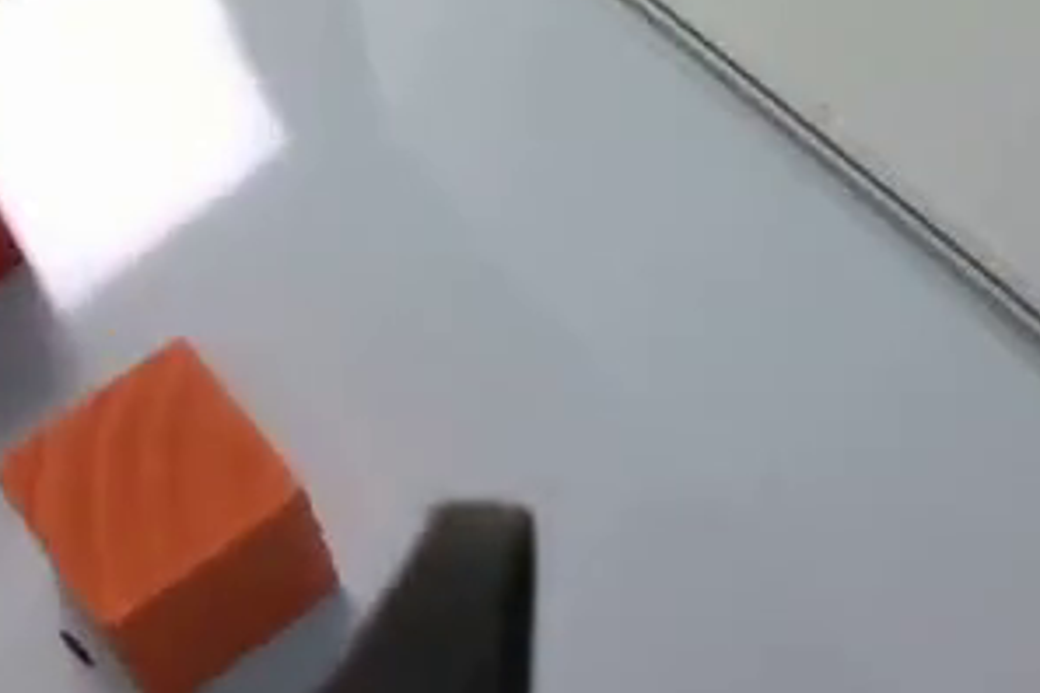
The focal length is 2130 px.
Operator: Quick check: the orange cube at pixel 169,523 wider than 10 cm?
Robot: no
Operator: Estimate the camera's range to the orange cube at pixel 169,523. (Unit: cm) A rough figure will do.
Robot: Approximately 44 cm.
